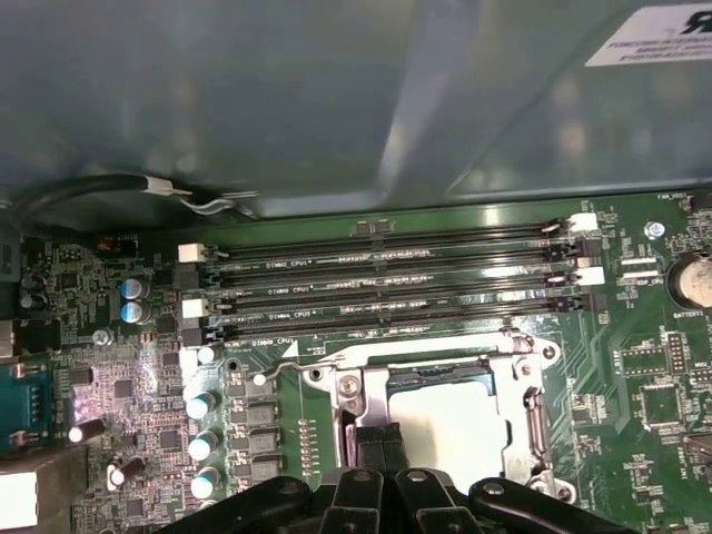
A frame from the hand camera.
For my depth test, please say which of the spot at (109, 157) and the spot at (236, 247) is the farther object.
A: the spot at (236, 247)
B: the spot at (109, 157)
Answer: A
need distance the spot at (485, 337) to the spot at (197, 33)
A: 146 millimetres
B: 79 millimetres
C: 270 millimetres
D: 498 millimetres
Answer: A
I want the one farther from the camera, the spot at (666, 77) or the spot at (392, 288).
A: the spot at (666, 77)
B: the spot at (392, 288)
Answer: B
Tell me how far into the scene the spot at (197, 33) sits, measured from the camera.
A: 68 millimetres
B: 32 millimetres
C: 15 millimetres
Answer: A
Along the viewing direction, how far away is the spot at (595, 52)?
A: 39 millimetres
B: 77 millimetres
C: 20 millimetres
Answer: B
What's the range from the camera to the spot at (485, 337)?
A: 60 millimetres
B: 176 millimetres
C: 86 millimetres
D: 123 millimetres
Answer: B
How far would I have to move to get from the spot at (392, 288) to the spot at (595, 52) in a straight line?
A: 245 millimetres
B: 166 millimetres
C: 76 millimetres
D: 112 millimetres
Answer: D
